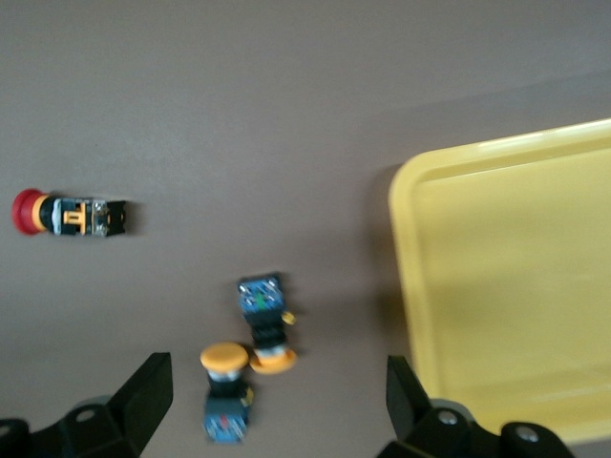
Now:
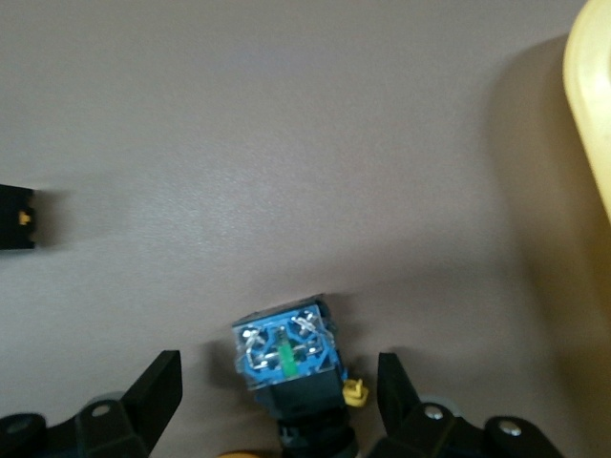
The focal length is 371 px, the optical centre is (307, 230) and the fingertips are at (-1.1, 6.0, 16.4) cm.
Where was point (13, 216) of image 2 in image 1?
[119, 217]
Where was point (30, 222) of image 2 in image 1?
[123, 218]
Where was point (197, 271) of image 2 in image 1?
[213, 252]
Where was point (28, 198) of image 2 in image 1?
[122, 206]
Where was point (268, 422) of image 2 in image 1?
[247, 327]
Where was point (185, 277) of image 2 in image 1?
[207, 254]
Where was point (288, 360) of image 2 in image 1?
[260, 302]
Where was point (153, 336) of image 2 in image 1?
[190, 283]
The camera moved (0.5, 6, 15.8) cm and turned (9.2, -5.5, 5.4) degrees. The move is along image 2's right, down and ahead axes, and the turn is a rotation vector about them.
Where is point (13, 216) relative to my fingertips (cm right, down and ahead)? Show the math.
In image 1: (119, 217)
Lens distortion: small
With the camera's turn undone = (119, 217) rotated by (-9.2, 5.5, -5.4) degrees = (162, 292)
Parallax in x = 162 - 13 = 149 px
Pixels from centre = 162 - 307 = -145 px
Depth = (focal length × move right - pixels from centre × move ahead) / parallax = (371 × 0.5 - (-145) × 15.8) / 149 = (185.5 - (-2291)) / 149 = 2476.5 / 149 = 16.6 cm
Right of the camera ≈ -13.3 cm
Down from the camera ≈ -0.7 cm
From the fingertips = (right, down, depth) - fingertips = (-13.3, -0.7, 16.6) - (-1.1, 6.0, 16.4) = (-12.2, -6.7, 0.2) cm
Would the fingertips close on that exact spot? no
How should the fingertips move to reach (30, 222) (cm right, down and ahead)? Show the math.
In image 1: (123, 218)
Lens distortion: small
With the camera's turn undone = (123, 218) rotated by (-9.2, 5.5, -5.4) degrees = (166, 292)
Parallax in x = 166 - 30 = 136 px
Pixels from centre = 166 - 307 = -141 px
Depth = (focal length × move right - pixels from centre × move ahead) / parallax = (371 × 0.5 - (-141) × 15.8) / 136 = (185.5 - (-2227.8)) / 136 = 2413.3 / 136 = 17.7 cm
Right of the camera ≈ -13.4 cm
Down from the camera ≈ -0.4 cm
From the fingertips = (right, down, depth) - fingertips = (-13.4, -0.4, 17.7) - (-1.1, 6.0, 16.4) = (-12.3, -6.4, 1.3) cm
Would the fingertips close on that exact spot? no
